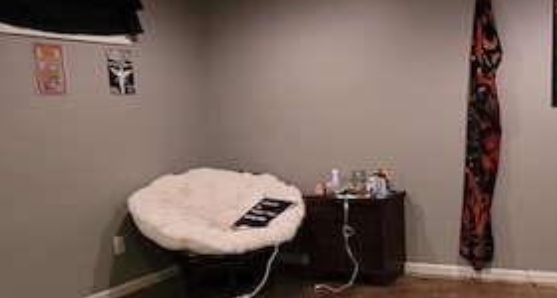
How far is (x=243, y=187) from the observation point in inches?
187

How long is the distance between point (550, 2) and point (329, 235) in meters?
2.13

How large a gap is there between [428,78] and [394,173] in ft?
2.39

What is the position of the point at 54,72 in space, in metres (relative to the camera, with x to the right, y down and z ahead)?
(-1.29, -0.44, 4.09)

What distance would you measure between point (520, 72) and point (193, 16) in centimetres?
252

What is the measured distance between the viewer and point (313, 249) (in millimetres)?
4528

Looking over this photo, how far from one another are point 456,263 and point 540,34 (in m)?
1.67

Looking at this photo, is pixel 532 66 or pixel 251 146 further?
pixel 251 146

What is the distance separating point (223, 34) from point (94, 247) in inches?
74.8

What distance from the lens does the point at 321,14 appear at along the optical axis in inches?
187

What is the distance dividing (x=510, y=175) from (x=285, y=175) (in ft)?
5.68

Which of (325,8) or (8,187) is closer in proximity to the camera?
(8,187)

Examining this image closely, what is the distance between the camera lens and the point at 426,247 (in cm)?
450

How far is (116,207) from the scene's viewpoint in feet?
14.7

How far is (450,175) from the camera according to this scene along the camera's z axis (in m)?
4.37

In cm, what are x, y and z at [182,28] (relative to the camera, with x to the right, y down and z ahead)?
(-69, -89, 504)

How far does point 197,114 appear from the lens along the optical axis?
5.18 metres

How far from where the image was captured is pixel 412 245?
4.56 meters

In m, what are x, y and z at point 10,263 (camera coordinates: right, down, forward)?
(-1.47, 0.65, 3.83)

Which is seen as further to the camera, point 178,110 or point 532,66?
point 178,110

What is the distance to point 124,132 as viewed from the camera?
14.9ft
